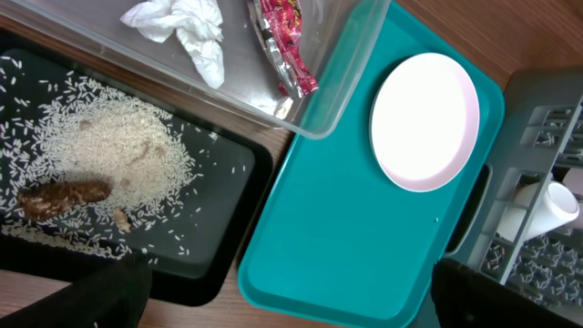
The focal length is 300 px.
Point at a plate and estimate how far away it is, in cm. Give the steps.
Location: (425, 107)
Endpoints: (424, 54), (424, 191)
Size in the image = 191 - 54 = 137 px
Real size ~ 18.6 cm
Distance from the camera = focal length * real size / size in the image = 300 * 18.6 / 137 = 40.7 cm
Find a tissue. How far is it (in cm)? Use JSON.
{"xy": [158, 16], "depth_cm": 25.4}
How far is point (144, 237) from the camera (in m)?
0.314
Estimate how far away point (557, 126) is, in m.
0.396
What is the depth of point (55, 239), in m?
0.285
